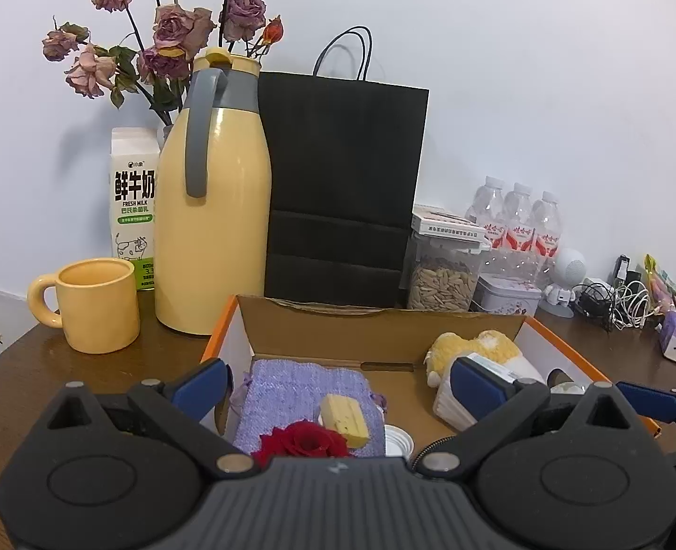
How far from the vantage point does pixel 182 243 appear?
1.111 ft

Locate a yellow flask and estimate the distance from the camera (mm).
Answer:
(214, 204), 333 mm

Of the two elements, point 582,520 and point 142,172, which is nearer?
point 582,520

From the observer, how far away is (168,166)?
324 millimetres

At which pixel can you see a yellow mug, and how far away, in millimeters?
(96, 305), 284 millimeters

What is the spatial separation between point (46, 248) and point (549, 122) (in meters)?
1.089

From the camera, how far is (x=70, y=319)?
27.9cm

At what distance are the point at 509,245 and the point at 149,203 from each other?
575 millimetres

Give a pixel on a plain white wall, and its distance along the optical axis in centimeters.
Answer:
(530, 77), 51.4 centimeters

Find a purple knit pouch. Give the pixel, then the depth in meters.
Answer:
(294, 393), 0.228 meters

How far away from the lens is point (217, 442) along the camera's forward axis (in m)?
0.066

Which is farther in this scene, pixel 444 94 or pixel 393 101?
pixel 444 94

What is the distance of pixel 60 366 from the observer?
0.855ft

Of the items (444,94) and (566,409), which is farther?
(444,94)

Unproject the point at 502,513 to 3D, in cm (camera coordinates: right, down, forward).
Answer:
(2.6, 3.8, 4.2)

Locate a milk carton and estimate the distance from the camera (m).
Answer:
(133, 204), 0.411 m

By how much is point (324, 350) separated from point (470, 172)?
1.386ft

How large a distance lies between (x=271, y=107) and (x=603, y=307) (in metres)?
0.709

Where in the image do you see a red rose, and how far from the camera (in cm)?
[304,440], 15.3 cm

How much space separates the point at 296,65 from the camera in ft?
1.669

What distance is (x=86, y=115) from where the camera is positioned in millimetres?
514

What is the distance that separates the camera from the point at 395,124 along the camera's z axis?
0.442m

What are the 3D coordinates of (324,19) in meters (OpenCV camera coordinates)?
(-0.024, -0.432, 0.483)
